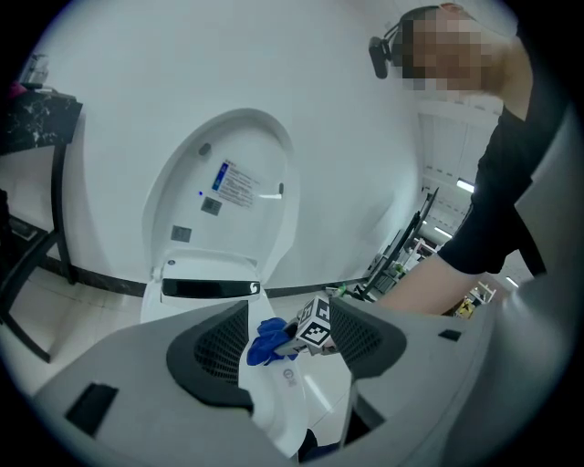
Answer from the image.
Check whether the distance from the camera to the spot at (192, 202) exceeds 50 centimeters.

No

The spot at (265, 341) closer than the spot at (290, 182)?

Yes

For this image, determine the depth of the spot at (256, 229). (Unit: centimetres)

46

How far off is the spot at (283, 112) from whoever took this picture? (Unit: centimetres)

36

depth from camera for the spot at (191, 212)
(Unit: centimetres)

31

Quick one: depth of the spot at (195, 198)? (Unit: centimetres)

31

